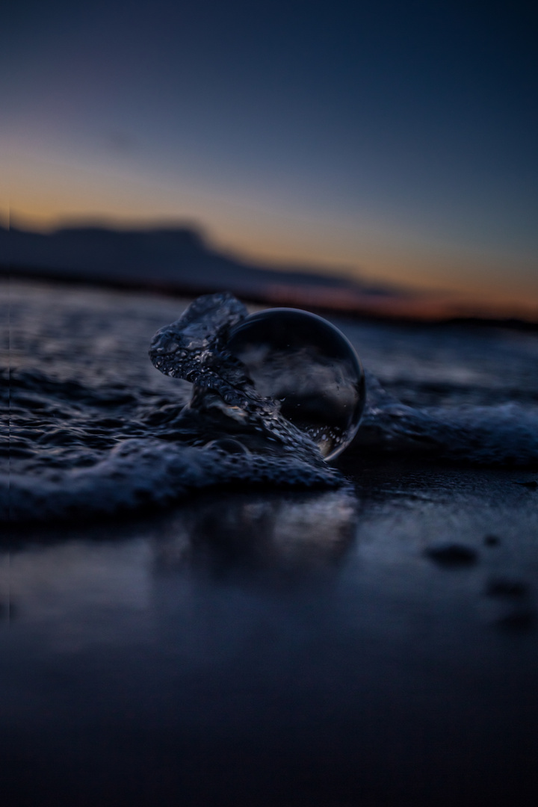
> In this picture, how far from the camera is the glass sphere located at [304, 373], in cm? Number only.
37.7
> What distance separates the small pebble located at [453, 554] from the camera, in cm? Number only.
26.3
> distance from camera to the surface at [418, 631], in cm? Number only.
21.1
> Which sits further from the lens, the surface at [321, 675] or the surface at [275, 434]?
surface at [275, 434]
